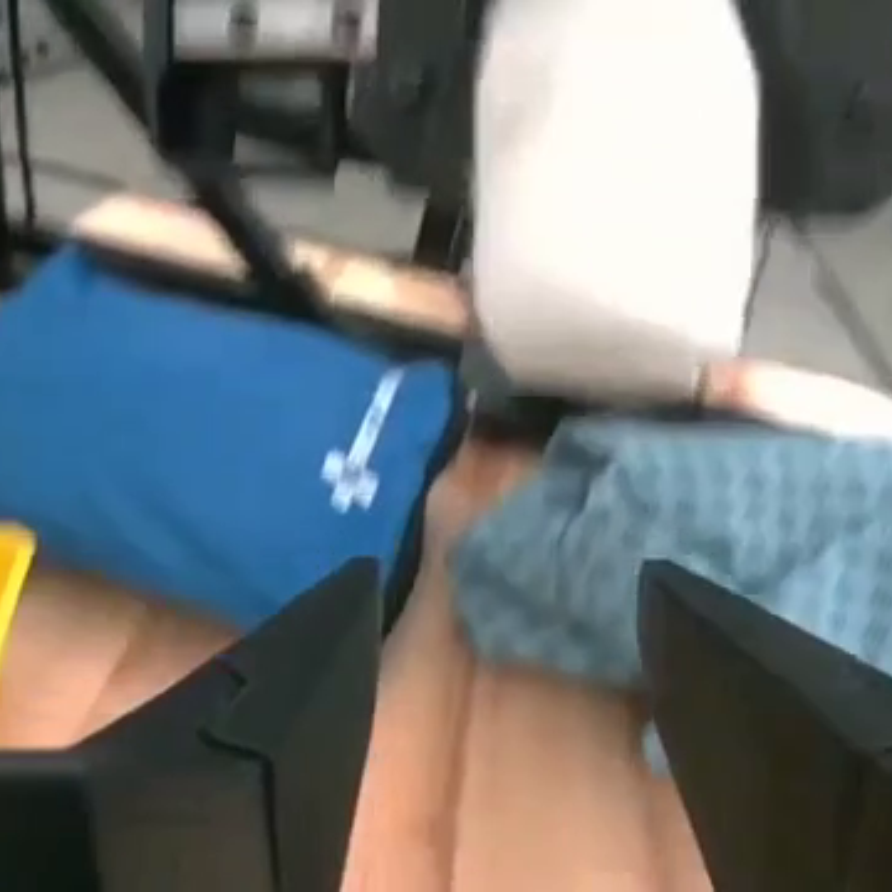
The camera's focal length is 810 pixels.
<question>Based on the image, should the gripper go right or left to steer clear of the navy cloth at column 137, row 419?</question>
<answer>right</answer>
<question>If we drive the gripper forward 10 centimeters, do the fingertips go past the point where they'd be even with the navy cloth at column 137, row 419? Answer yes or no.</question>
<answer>no</answer>
